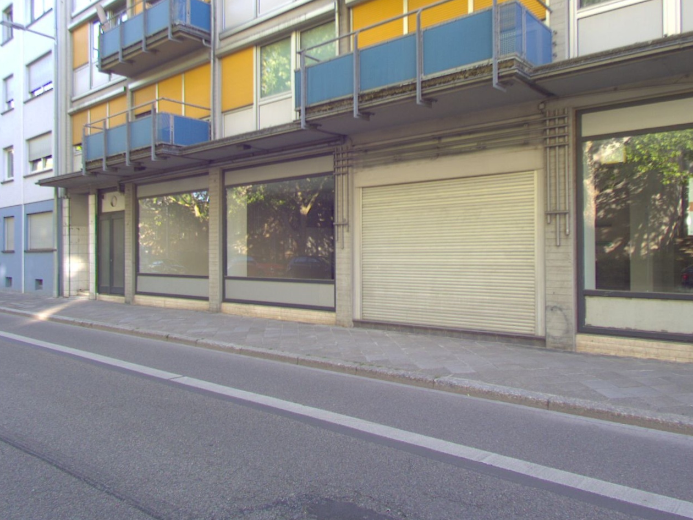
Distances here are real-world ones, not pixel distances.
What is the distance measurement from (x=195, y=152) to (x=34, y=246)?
11.8 meters

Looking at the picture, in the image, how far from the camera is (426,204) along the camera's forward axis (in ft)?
31.2

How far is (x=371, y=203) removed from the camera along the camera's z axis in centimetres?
1022

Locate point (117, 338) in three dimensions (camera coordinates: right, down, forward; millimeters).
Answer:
(-4503, 1495, 10629)

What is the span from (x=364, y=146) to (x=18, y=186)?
16.8 meters

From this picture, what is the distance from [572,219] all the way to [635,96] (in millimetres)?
1759

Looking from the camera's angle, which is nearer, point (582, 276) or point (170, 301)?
point (582, 276)

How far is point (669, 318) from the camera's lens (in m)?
7.27

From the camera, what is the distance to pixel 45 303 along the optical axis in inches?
673

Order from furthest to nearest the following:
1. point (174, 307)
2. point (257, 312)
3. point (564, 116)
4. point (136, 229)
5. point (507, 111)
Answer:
point (136, 229)
point (174, 307)
point (257, 312)
point (507, 111)
point (564, 116)

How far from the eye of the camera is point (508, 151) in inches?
335

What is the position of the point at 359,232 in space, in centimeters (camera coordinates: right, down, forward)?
(23, -51, 1036)

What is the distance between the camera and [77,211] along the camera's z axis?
59.4 ft

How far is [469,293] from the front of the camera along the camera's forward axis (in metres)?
8.98

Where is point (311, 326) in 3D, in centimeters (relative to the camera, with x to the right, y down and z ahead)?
(-69, 127, 1082)

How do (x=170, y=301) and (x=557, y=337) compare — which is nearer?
(x=557, y=337)

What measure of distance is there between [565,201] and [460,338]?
265 centimetres

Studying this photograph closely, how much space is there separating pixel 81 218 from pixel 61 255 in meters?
1.38

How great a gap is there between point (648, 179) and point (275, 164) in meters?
7.96

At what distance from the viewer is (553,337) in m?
8.07

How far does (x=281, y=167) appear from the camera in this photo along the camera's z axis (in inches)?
459

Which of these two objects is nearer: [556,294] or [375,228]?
[556,294]

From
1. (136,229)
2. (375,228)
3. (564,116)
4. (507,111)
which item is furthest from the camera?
(136,229)
